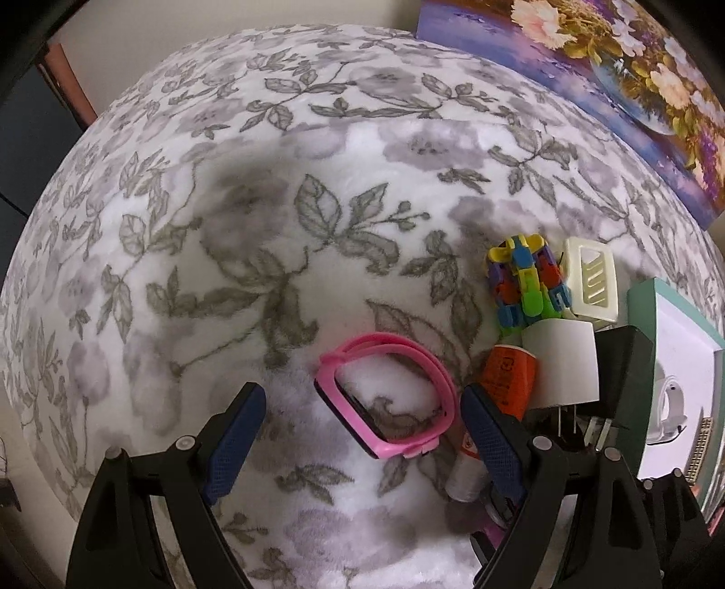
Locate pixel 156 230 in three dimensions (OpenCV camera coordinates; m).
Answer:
(-0.141, -0.056, 0.147)

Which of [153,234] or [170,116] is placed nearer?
[153,234]

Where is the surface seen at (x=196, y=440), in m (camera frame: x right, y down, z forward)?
(-0.052, 0.040, 0.069)

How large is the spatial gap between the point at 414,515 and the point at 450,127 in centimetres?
23.7

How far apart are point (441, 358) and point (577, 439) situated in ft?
0.305

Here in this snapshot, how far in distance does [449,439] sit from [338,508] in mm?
64

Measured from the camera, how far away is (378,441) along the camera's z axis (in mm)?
104

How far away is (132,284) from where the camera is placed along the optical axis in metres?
0.138

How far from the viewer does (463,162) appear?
0.162 m

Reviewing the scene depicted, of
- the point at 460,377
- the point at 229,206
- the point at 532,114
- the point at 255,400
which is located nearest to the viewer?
the point at 255,400

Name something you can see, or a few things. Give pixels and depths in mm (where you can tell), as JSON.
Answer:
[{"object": "flowered blanket", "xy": [317, 181], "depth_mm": 155}, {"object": "pink watch", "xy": [385, 394], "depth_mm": 125}, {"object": "flower painting", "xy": [589, 68]}]

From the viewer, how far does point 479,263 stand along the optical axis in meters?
0.142

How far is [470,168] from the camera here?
0.526ft

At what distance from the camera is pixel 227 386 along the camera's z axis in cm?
12.4

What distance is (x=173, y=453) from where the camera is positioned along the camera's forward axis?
61 millimetres

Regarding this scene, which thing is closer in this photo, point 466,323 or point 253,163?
point 466,323

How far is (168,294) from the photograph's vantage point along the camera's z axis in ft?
0.446

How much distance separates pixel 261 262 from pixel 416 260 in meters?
0.083
